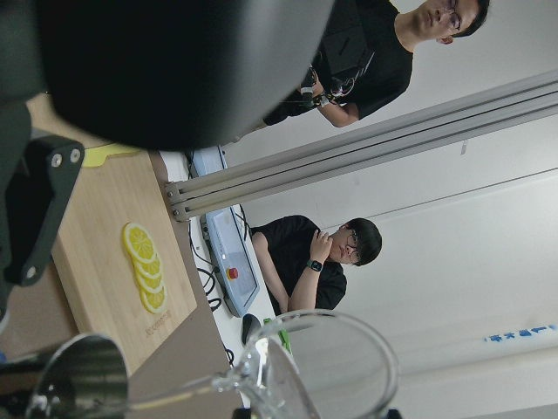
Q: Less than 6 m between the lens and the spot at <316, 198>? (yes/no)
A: Yes.
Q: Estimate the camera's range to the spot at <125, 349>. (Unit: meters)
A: Approximately 0.46 m.
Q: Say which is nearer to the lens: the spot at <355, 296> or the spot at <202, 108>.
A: The spot at <202, 108>.
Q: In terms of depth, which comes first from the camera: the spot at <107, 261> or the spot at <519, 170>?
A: The spot at <107, 261>.
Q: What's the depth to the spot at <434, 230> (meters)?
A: Approximately 2.51 m.
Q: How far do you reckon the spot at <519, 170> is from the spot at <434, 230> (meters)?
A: Approximately 0.59 m.
